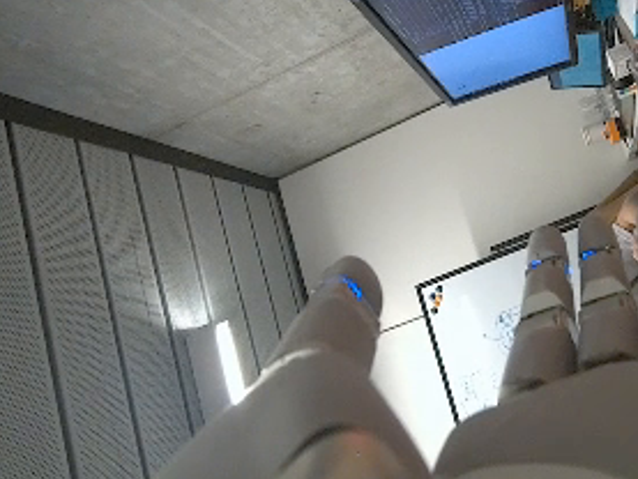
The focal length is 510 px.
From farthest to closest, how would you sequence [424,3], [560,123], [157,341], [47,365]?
1. [560,123]
2. [157,341]
3. [47,365]
4. [424,3]

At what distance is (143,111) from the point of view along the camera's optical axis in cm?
200.1

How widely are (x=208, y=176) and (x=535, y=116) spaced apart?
146.6cm

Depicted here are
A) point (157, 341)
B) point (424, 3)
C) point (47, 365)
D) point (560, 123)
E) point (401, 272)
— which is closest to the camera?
point (424, 3)

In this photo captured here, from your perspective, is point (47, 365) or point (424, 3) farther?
point (47, 365)

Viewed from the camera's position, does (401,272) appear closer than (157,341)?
No

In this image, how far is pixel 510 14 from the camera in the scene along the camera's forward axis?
98.2 centimetres

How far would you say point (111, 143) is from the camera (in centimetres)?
203.8

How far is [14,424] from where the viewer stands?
59.06 inches

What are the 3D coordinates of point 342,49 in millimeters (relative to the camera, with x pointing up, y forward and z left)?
(623, 1879, -99)

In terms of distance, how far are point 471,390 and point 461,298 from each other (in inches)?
13.28

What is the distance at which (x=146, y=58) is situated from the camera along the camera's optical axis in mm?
1743

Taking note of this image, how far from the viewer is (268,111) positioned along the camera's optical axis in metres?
2.179

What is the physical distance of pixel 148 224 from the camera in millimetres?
2043

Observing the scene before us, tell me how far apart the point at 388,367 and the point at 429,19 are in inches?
65.89

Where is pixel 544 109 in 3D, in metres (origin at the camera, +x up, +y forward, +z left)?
(0.567, 2.203, -1.046)

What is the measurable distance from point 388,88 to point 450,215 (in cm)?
60.6

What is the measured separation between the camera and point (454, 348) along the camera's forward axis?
1.992 m

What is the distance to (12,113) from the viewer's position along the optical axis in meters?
1.796

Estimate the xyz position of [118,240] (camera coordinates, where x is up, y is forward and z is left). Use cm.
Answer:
(-0.3, 192.8, 60.1)

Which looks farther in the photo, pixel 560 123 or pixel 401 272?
pixel 401 272

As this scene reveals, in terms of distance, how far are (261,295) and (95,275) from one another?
0.726 meters

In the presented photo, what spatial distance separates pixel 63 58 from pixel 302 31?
0.648m
